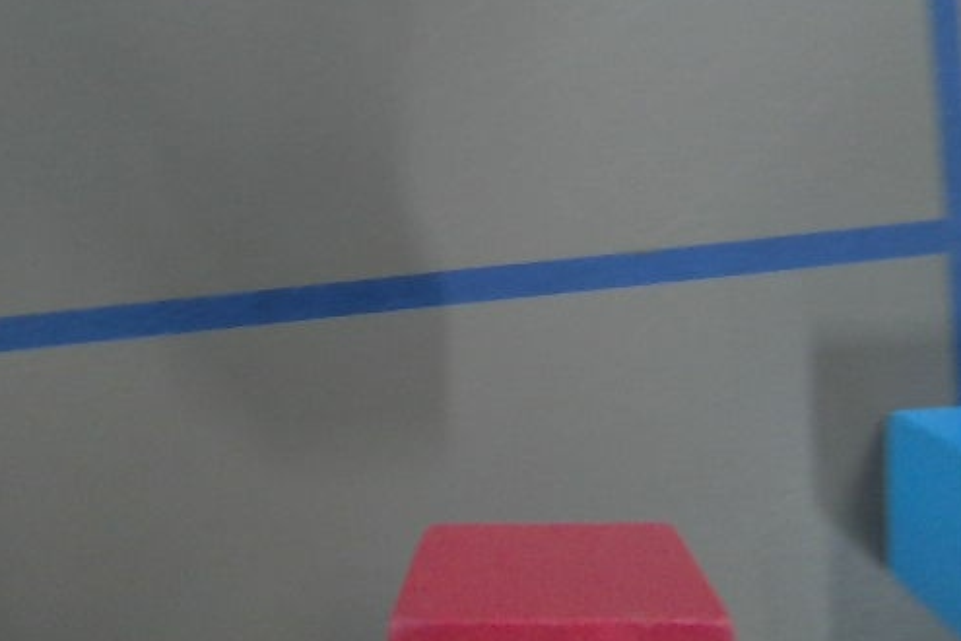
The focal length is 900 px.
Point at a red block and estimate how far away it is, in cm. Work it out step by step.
Location: (505, 607)
Edges: (397, 607), (723, 607)
Apparent size = 723 - 397 = 326 px
Actual size ≈ 5.1 cm
Depth = focal length × actual size / apparent size = 900 × 5.1 / 326 = 14.1 cm
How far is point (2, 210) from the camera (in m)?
0.260
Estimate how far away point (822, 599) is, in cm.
26.7
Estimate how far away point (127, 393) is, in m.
0.262
